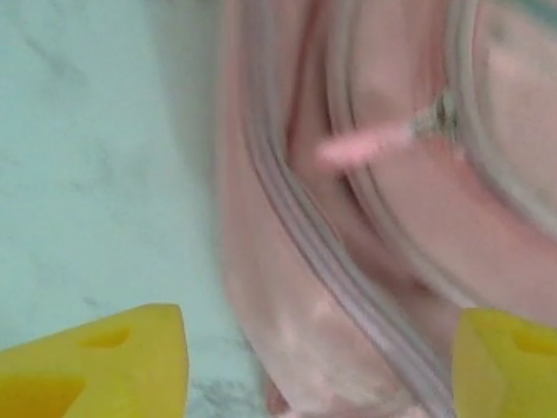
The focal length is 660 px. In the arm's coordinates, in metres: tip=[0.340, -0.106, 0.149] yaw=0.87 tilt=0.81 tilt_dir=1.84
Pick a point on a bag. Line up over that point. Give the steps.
Bag: pixel (539, 14)
Going straight down, the gripper lands at: (108, 272)
Error right in the image ≈ 0.102 m
Error up in the image ≈ 0.079 m
Image right, in the arm's axes = (cos(yaw), sin(yaw)) = (cos(0.87), sin(0.87)) = (0.645, 0.764)
Image up, in the arm's axes = (-sin(yaw), cos(yaw)) = (-0.764, 0.645)
Move = error right × image right + error up × image up = 0.102 × (0.645, 0.764) + 0.079 × (-0.764, 0.645) = (0.005, 0.129) m
Goal = tip + move = (0.340, -0.106) + (0.005, 0.129) = (0.345, 0.023) m
Length of the move = √(0.005² + 0.129²) = 0.129 m
Lined up before the move (within 0.02 m)? 0.129 ≥ 0.02, so no
